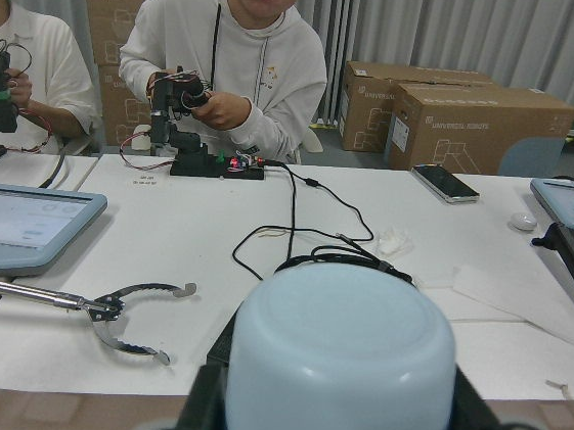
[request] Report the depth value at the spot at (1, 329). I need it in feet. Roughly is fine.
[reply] Roughly 2 feet.
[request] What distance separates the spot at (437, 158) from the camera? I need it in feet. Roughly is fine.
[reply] Roughly 9 feet.
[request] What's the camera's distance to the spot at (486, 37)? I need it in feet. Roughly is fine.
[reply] Roughly 10 feet.
